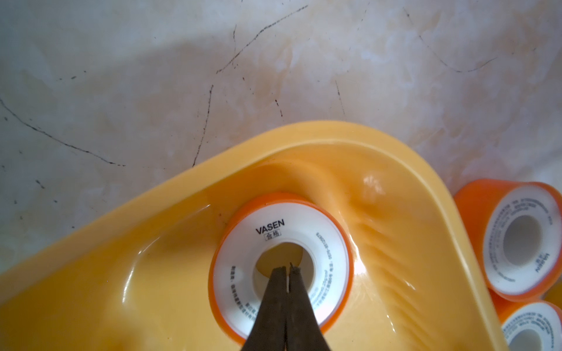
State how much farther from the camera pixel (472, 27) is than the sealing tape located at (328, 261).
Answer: 3.0 centimetres
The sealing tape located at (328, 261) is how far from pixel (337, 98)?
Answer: 8.5 centimetres
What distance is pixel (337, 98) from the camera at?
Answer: 11.6 centimetres
